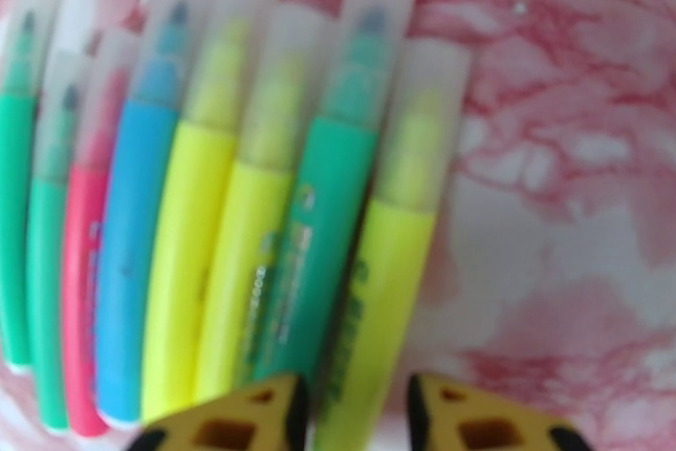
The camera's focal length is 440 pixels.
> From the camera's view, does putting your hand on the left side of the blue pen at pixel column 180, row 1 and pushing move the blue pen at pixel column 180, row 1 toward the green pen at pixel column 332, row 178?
yes
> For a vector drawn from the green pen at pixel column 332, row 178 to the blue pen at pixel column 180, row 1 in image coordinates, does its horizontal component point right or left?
left
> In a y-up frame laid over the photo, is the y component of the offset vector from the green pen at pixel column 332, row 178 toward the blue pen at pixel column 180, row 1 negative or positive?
positive
